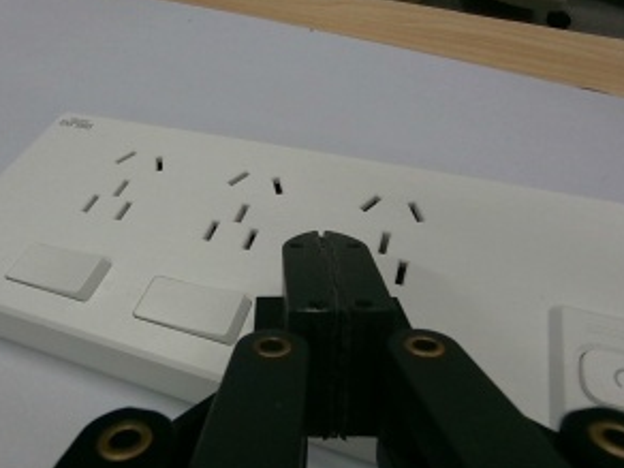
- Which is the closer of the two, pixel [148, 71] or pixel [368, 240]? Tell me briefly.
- Of pixel [148, 71] and pixel [368, 240], the shallower in depth is pixel [368, 240].
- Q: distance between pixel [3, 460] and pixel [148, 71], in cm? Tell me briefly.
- Pixel [3, 460] and pixel [148, 71] sit about 19.4 cm from each other.
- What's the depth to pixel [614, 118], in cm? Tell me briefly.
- Pixel [614, 118] lies at roughly 20.5 cm from the camera.
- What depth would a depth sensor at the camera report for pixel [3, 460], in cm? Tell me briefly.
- The distance from the camera to pixel [3, 460] is 11.8 cm.
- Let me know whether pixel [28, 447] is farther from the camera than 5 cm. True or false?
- true
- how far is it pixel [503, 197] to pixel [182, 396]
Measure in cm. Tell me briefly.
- A straight line from pixel [503, 197] to pixel [182, 396] would be 10.8 cm long.
